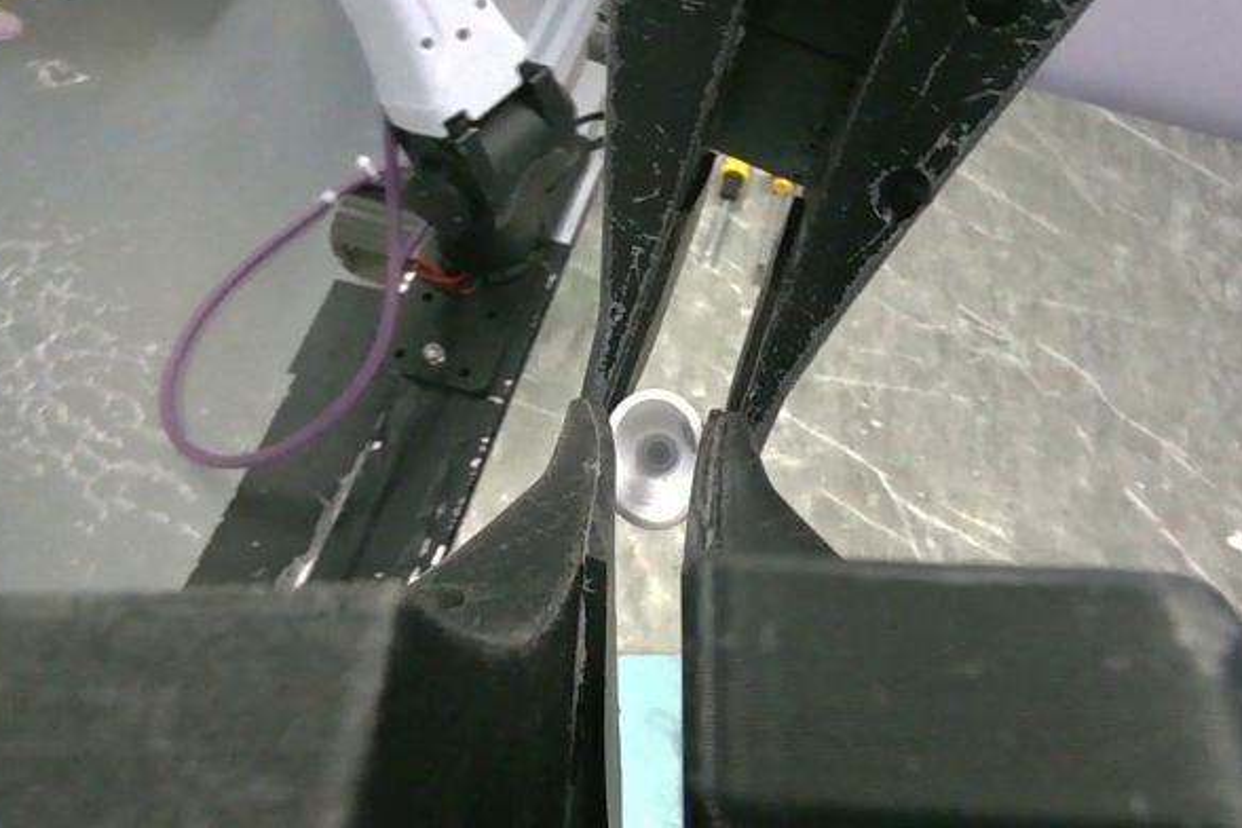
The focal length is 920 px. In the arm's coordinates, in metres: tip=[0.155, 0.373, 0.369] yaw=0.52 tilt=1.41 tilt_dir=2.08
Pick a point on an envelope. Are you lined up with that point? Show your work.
Envelope: pixel (645, 744)
Going straight down, the gripper lands at: (630, 721)
Error right in the picture ≈ -0.006 m
Error up in the picture ≈ -0.054 m
Picture right, in the arm's axes = (cos(yaw), sin(yaw)) = (cos(0.52), sin(0.52)) = (0.868, 0.497)
Picture up, in the arm's axes = (-sin(yaw), cos(yaw)) = (-0.497, 0.868)
Move = error right * picture right + error up * picture up = -0.006 * (0.868, 0.497) + (-0.054) * (-0.497, 0.868) = (0.022, -0.050) m
Target = tip + move = (0.155, 0.373) + (0.022, -0.050) = (0.177, 0.323) m
Distance to move = sqrt(0.022^2 + (-0.050)^2) = 0.055 m
Lined up (within 0.02 m)? 0.055 >= 0.02, so no
